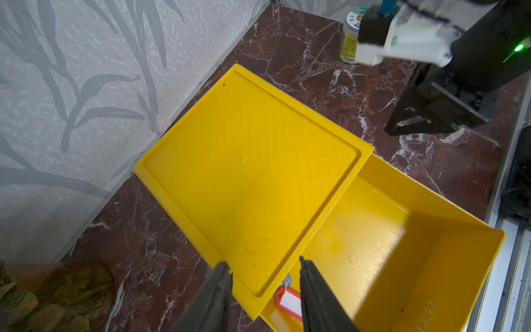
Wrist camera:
Prompt: Find the left/right offset of the red tag at (287, 300) relative to the tips of the gripper.
Response: 2.6 centimeters to the right

Prompt: Teleop check — nudging the hand 10 centimeters forward, would it still be short of the red tag at (287, 300)?
Response: no

Prompt: Relative to the claw's center line in the wrist camera, how far up or down is the red tag at (287, 300)?
Response: 13.4 centimeters down

